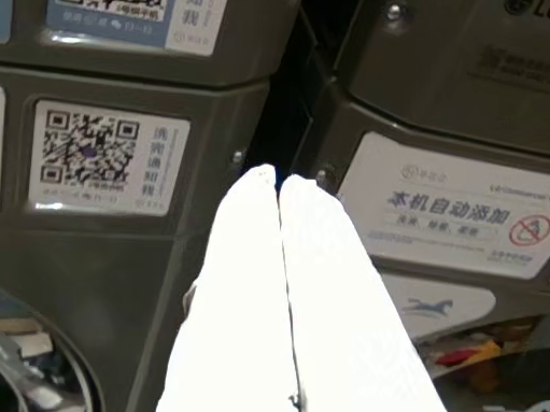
Query: Need depth of point column 101, row 298 from the camera. (in centimeters) Leave out the unit.
Result: 57.5
Query: Could you figure out which of point column 452, row 233 and point column 377, row 30 is farther away?
Result: point column 452, row 233
Query: Would you say point column 154, row 225 sits under 27 cm away from the camera?
Result: No.
Query: How much is the distance from point column 154, row 225 to point column 55, row 391, in centimeters? Leave out the unit.
Result: 23.4
Query: What is the depth value of point column 503, row 179, in centimeters? Leave out the unit.
Result: 54.0
Query: Is point column 55, row 391 nearer the camera than point column 96, row 176 is?
Result: No.
Query: Please determine how far apart point column 503, row 179 and point column 101, row 298 are. (in centimeters) Leave out the unit.
Result: 32.5
